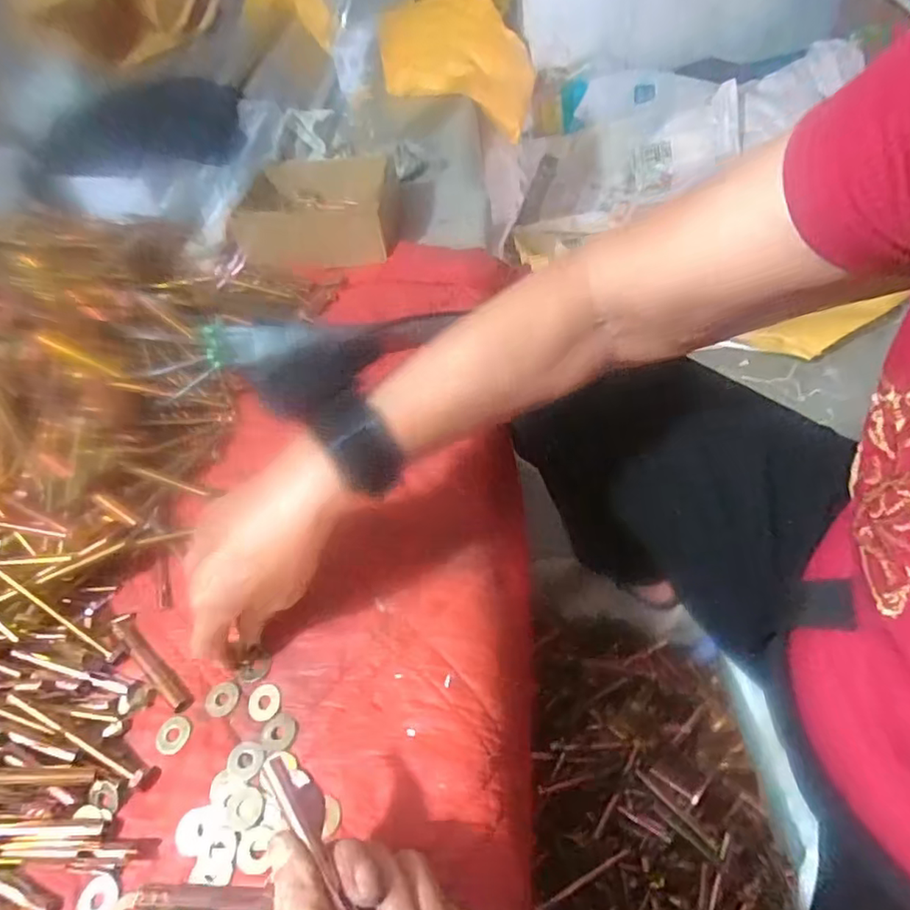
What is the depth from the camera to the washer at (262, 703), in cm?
36.9
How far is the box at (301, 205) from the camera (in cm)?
73.9
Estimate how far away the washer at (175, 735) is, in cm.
36.4
